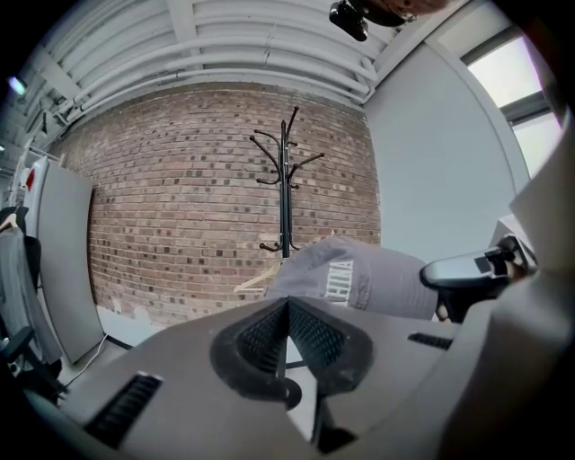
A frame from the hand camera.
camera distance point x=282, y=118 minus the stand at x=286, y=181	33.3 cm
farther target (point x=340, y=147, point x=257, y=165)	Point x=340, y=147
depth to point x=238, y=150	89.9 cm
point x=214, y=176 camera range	85.5 cm
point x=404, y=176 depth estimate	93.7 cm
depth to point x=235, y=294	85.3 cm
